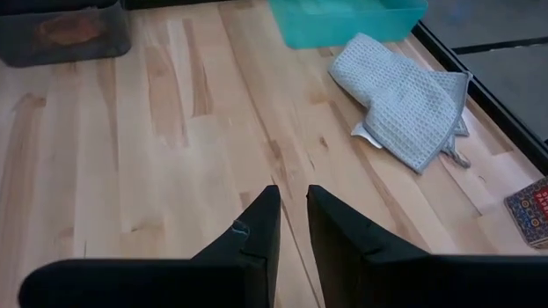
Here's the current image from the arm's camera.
Is the spot at pixel column 305, row 7 farther from the camera than the spot at pixel column 435, row 153? Return a boolean.
True

Is the spot at pixel column 370, row 76 farther from the camera than the spot at pixel column 93, row 252? Return a boolean.
True

please estimate depth for the spot at pixel column 85, row 217
It's roughly 0.308 meters from the lens.

